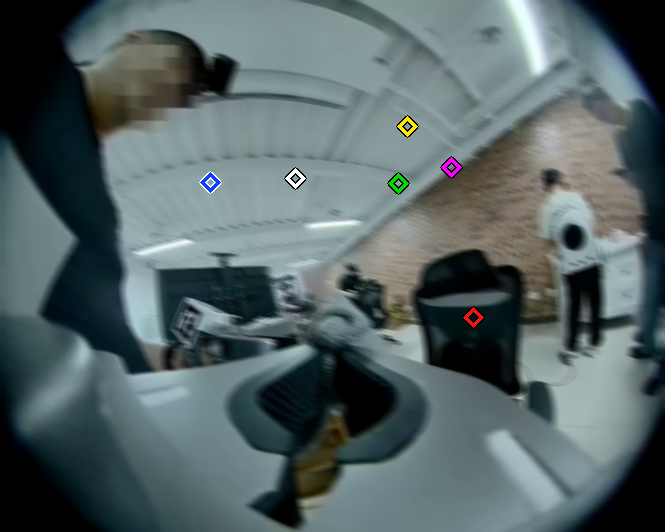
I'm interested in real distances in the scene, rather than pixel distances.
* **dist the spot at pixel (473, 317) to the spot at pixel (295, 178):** 2.5 m
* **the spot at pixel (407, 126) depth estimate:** 1.5 m
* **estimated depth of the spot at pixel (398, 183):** 2.5 m
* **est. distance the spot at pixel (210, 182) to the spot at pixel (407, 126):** 2.7 m
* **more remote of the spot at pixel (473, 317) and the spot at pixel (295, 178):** the spot at pixel (295, 178)
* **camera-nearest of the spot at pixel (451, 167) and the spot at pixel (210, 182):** the spot at pixel (210, 182)
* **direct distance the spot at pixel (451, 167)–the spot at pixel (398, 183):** 0.9 m
